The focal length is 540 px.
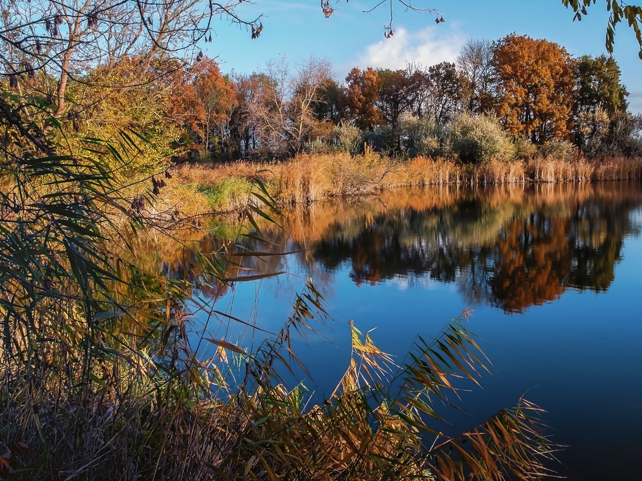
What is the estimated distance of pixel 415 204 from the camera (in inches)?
786

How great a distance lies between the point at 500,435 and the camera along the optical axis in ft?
10.7

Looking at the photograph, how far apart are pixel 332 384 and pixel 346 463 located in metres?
2.32

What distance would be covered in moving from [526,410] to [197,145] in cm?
2957

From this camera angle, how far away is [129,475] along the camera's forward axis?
96.8 inches

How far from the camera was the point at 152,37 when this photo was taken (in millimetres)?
2379

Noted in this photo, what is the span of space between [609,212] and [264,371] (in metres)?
16.0

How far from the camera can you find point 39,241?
8.10 feet

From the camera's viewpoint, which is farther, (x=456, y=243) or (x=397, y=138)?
(x=397, y=138)

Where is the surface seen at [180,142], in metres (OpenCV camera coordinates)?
(-0.92, -0.64, 3.54)

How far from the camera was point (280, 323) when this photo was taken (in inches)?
262

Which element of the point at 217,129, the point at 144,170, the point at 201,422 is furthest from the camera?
the point at 217,129

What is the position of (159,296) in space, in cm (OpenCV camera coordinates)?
(-93, 32, 313)

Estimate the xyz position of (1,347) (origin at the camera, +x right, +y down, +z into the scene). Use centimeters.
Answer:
(-163, 55, 278)

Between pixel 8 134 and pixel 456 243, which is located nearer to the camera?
pixel 8 134

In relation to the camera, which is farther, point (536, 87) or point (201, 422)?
point (536, 87)

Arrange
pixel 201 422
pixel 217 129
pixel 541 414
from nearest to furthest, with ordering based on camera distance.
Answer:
1. pixel 201 422
2. pixel 541 414
3. pixel 217 129

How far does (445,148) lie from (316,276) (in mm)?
21292

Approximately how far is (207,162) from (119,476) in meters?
28.5

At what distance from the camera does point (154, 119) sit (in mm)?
11408

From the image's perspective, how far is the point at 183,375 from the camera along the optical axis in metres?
3.08

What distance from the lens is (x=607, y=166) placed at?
28585 millimetres

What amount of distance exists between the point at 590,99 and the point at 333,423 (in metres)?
34.0
